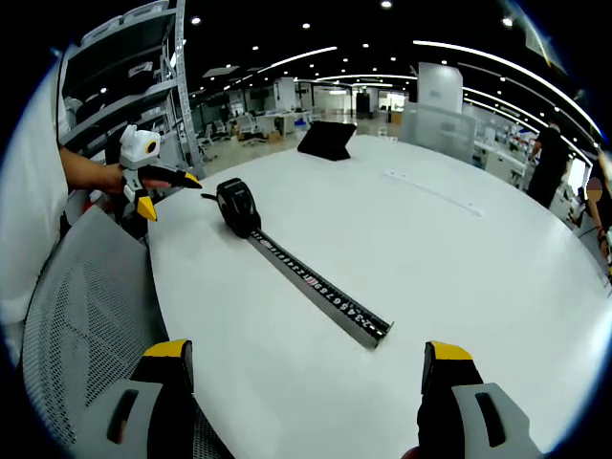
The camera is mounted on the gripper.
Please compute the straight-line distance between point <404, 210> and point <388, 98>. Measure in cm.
600.2 centimeters
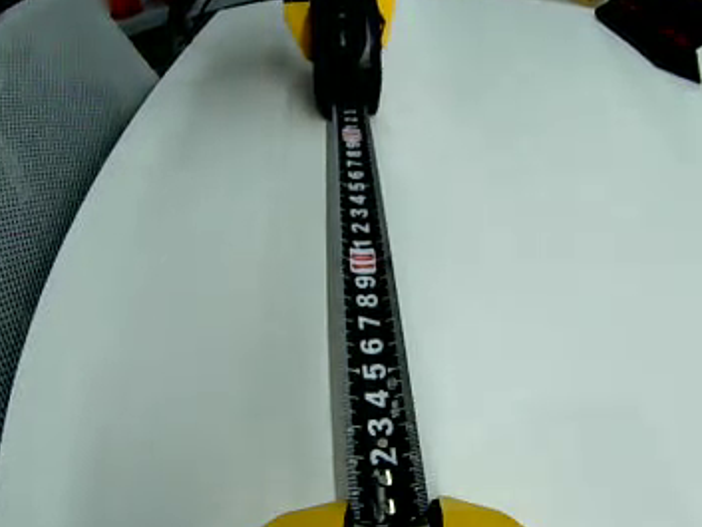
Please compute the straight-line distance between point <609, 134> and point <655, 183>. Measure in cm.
5.7 centimeters
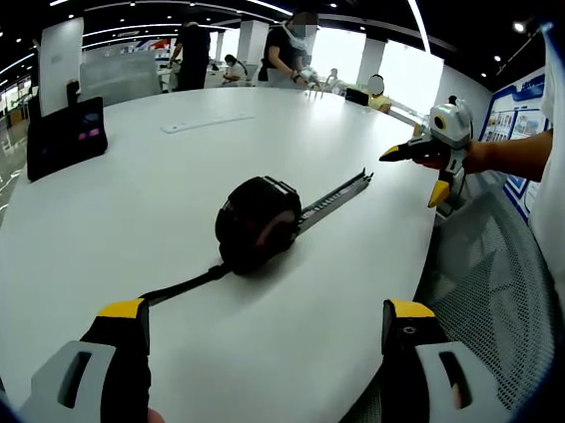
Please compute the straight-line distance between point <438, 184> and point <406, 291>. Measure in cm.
17.7 centimeters
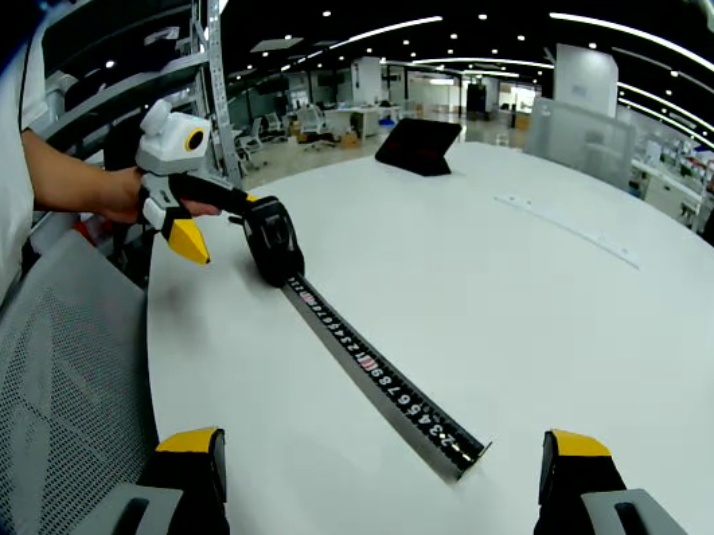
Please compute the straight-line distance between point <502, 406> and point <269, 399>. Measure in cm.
16.6 centimeters
